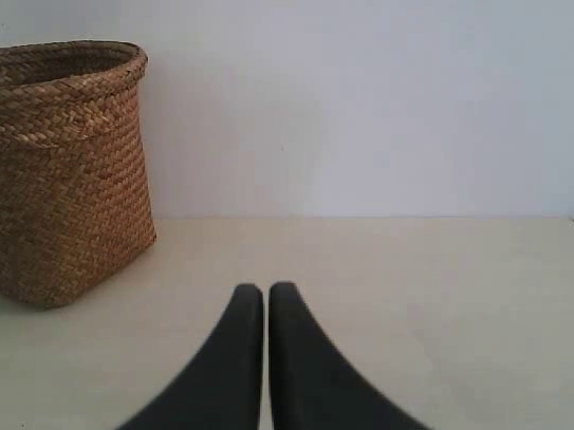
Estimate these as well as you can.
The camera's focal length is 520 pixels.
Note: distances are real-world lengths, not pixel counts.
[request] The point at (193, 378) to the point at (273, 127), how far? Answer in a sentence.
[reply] The real-world distance between the point at (193, 378) and the point at (273, 127) is approximately 599mm.
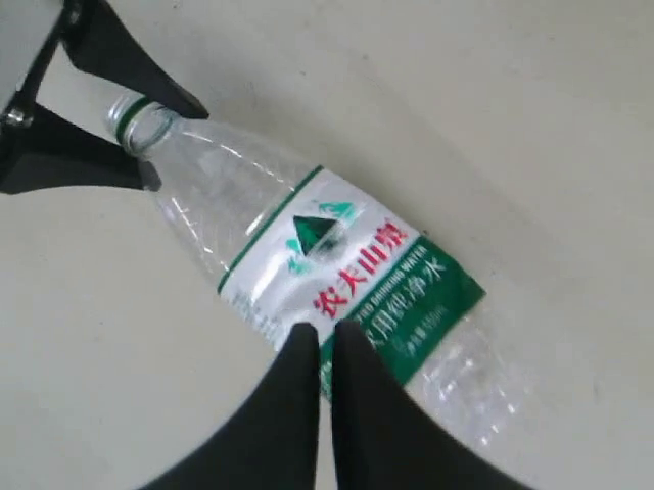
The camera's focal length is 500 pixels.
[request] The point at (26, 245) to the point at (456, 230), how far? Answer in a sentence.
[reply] The real-world distance between the point at (26, 245) and the point at (456, 230) is approximately 261mm.
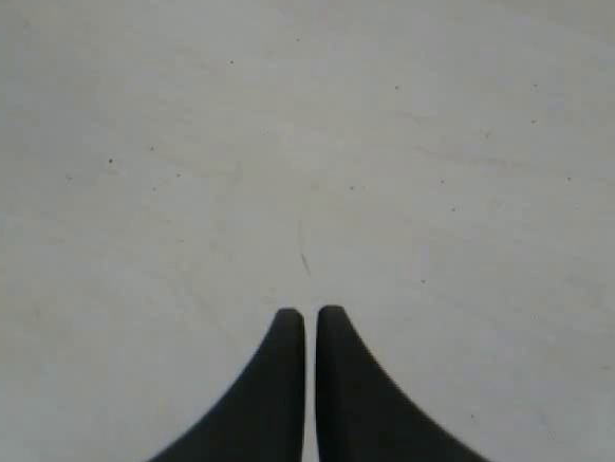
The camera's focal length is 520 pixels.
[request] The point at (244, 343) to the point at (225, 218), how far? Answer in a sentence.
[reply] The real-world distance between the point at (244, 343) and the point at (225, 218) is approximately 48mm.
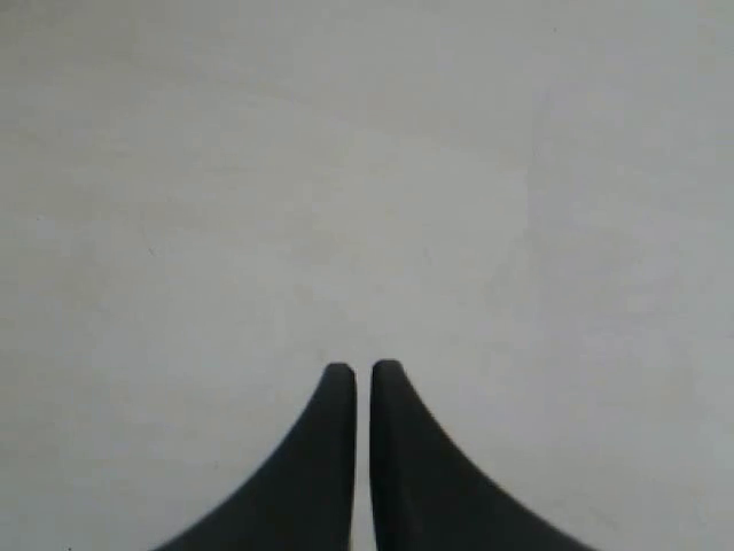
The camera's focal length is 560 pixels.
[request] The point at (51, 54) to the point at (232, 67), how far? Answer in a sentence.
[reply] The real-world distance between the point at (51, 54) and the point at (232, 67) is approximately 105mm.
